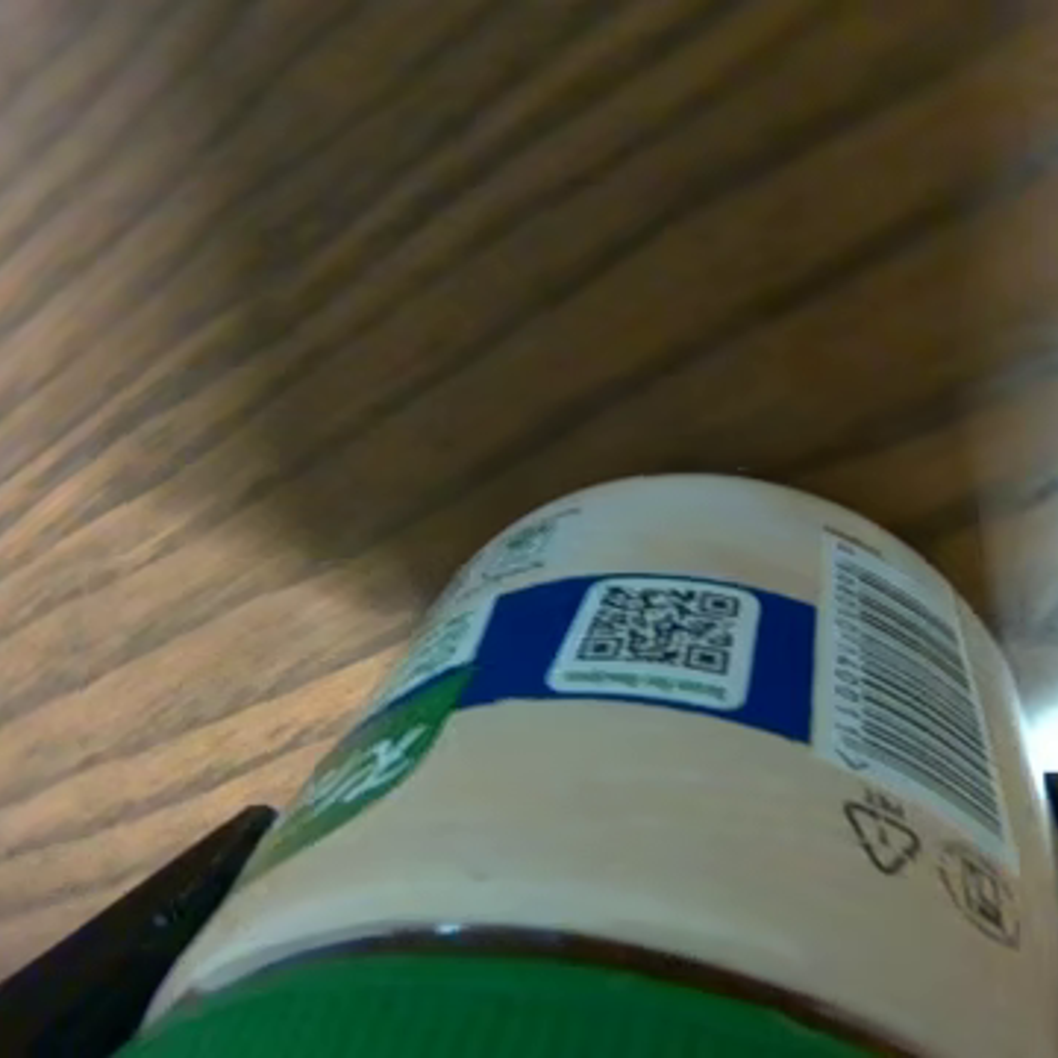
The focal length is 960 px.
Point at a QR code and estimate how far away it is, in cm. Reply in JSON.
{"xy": [665, 627], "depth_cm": 7.5}
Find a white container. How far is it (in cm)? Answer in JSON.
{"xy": [680, 762], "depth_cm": 6.3}
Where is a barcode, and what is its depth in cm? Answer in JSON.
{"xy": [909, 718], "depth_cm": 7.3}
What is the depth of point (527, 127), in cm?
9.2
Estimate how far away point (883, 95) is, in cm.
8.4
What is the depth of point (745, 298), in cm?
9.4
